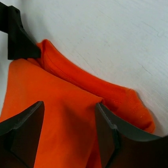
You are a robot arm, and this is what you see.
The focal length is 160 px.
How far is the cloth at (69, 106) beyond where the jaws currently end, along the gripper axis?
16 mm
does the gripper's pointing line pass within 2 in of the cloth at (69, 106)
yes
